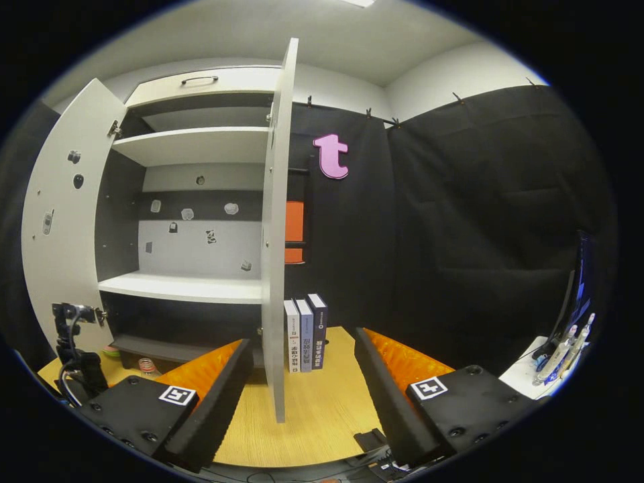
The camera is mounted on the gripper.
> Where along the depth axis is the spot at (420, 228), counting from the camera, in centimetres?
104.3 centimetres.
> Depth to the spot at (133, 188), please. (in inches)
20.2 inches.
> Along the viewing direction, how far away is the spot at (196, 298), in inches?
16.0 inches.
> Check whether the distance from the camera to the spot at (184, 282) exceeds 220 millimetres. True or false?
True.
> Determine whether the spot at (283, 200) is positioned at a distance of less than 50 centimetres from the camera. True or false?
True.
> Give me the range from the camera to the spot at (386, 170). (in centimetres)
116.1 centimetres.
